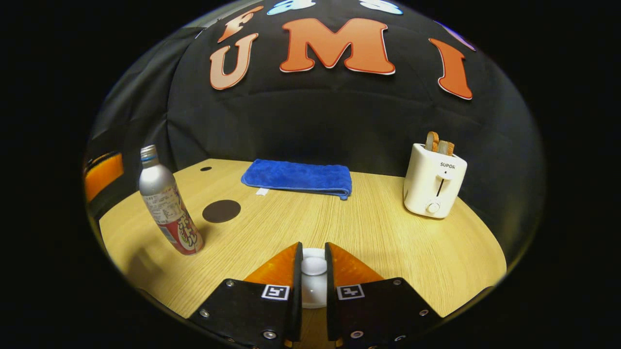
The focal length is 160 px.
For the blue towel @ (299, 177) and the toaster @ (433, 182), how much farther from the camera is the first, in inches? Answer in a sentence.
The distance from the camera to the blue towel @ (299, 177) exceeds that to the toaster @ (433, 182) by 8.2 inches.

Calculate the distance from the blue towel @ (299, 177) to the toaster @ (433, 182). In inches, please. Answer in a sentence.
The 3D distance between the blue towel @ (299, 177) and the toaster @ (433, 182) comes to 13.6 inches.

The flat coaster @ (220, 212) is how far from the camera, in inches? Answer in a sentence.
The photo places the flat coaster @ (220, 212) at a depth of 11.2 inches.

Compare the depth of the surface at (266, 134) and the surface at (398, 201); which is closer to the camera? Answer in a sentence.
From the camera's viewpoint, the closer of the surface at (266, 134) and the surface at (398, 201) is the surface at (398, 201).

